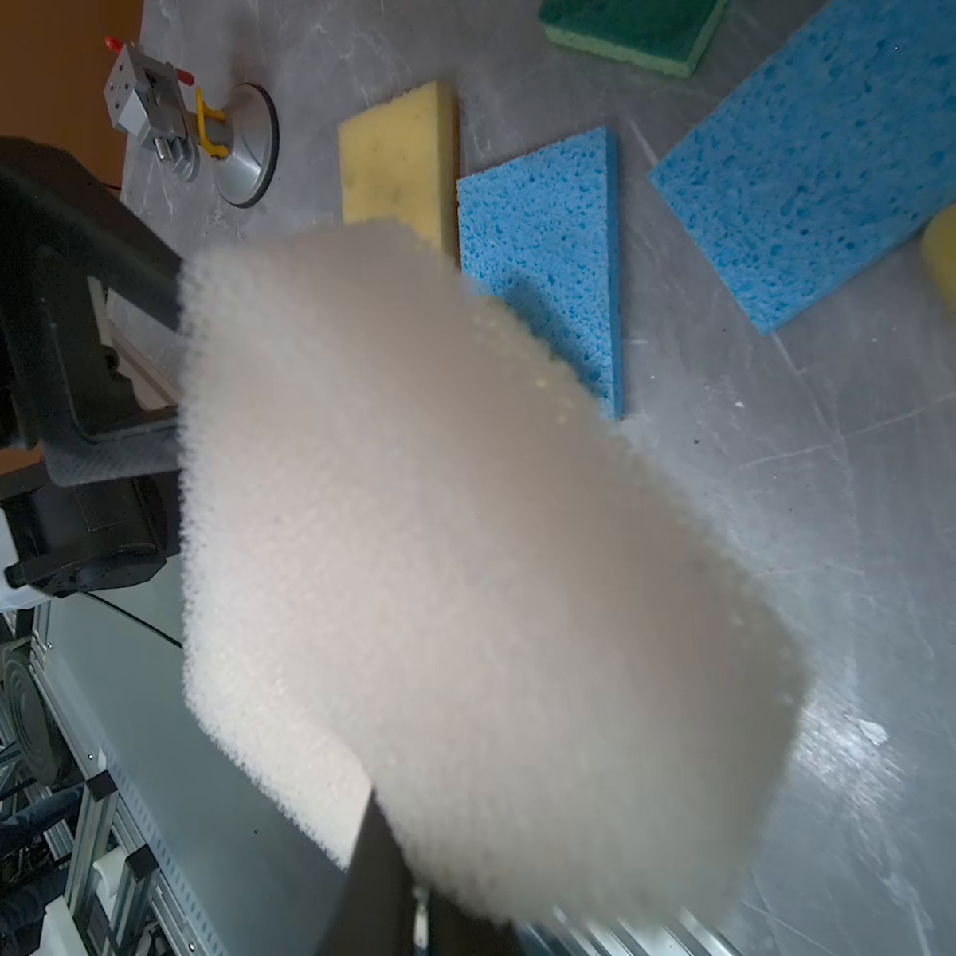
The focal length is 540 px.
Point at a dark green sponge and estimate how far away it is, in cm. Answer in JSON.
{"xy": [655, 34], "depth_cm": 20.7}
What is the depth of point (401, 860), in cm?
6.7
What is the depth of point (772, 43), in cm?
20.2
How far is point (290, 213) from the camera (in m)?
0.367
